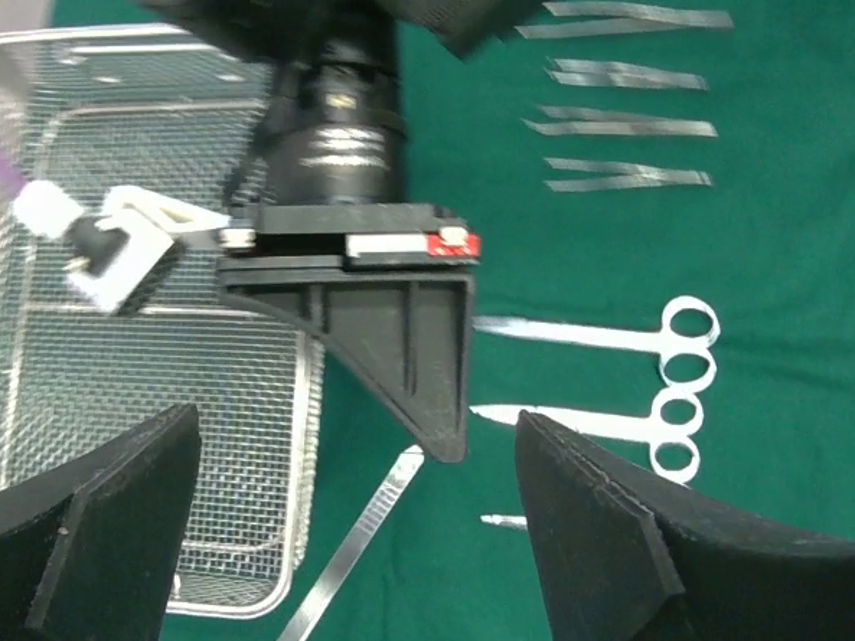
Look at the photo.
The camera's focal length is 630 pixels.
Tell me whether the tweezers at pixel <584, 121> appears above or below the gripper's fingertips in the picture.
Above.

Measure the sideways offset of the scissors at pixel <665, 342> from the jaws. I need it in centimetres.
Right: 18.6 cm.

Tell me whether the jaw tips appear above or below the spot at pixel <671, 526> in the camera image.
Above.

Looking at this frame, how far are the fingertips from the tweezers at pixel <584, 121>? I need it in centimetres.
33.9 cm.

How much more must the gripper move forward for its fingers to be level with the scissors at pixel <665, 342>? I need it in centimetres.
16.5 cm.

